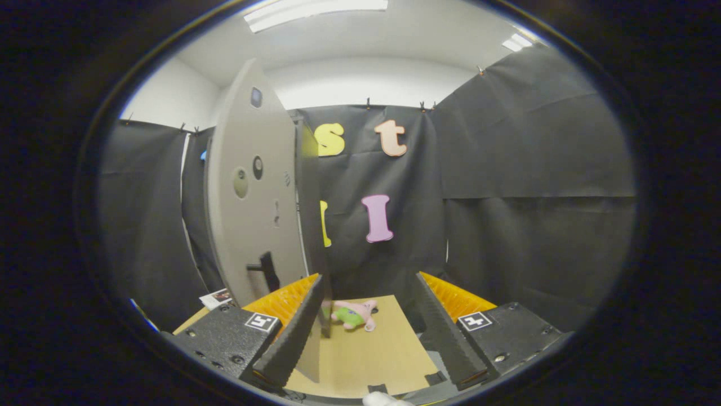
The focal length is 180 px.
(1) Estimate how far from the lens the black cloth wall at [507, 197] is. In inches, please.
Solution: 23 inches
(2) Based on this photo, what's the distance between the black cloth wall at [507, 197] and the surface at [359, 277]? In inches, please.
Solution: 40 inches
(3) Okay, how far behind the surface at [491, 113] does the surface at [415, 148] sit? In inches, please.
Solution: 21 inches
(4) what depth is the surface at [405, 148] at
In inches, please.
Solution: 42 inches
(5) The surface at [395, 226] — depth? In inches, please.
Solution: 44 inches
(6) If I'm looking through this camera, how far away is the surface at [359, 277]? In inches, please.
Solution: 44 inches
